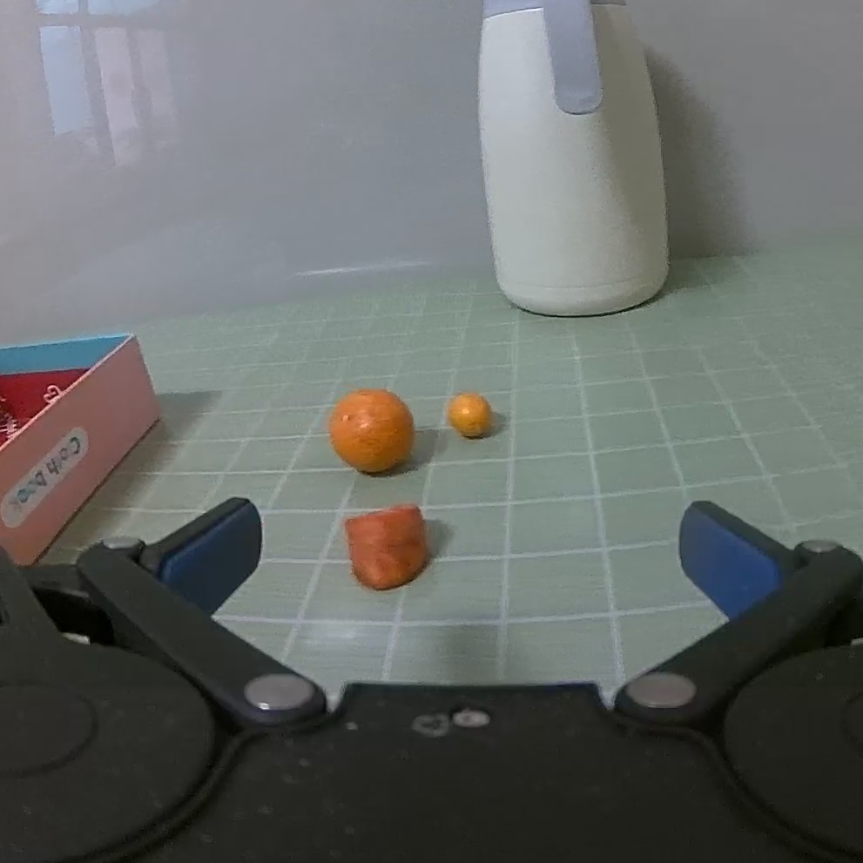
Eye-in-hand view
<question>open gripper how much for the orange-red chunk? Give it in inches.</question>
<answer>Roughly 1.2 inches.</answer>
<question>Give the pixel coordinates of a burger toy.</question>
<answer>Can't see any burger toy.</answer>
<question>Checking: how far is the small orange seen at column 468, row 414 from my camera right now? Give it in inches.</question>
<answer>Roughly 12.4 inches.</answer>
